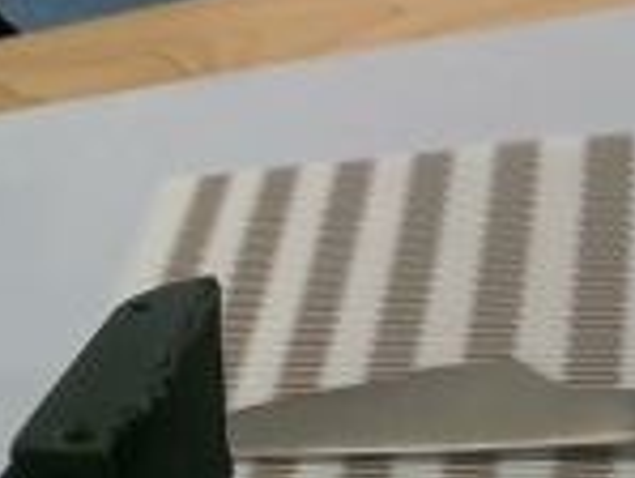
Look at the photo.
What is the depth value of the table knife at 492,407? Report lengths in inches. 7.3
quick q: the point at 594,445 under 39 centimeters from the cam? Yes.
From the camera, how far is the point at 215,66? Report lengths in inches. 13.6
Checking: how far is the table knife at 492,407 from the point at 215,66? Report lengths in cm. 20.1
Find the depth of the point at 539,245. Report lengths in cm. 20.7
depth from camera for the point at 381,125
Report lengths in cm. 25.5
